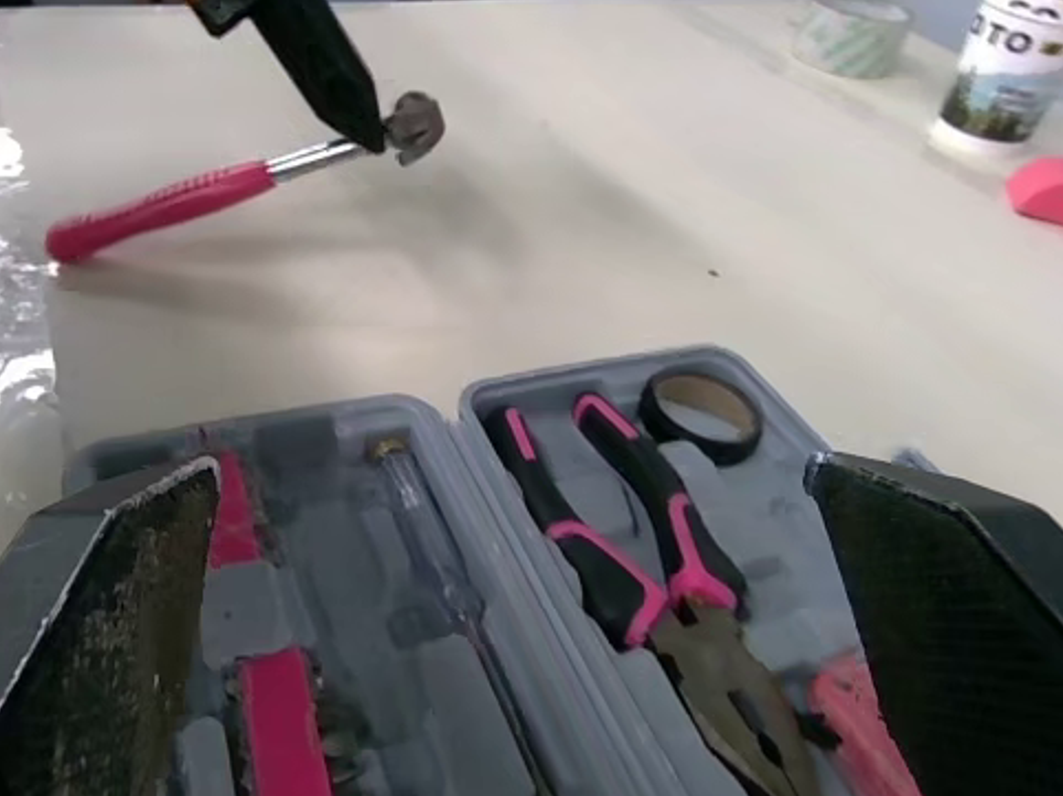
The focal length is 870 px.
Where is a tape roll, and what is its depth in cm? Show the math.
Location: (852, 36)
Opposite edges: (805, 19), (901, 51)
Span in pixels = √((901 - 805)² + (51 - 19)²) = 101 px
Real span ≈ 7.7 cm
Depth = focal length · real span / span in pixels = 870 · 7.7 / 101 = 66.3 cm
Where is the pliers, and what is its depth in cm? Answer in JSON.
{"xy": [680, 618], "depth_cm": 24.7}
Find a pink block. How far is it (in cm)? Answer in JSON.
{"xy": [1053, 190], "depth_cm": 49.9}
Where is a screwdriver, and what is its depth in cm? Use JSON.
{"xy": [420, 521], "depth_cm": 27.2}
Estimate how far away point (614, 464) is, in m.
0.293
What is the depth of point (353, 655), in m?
0.234
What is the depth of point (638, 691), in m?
0.227
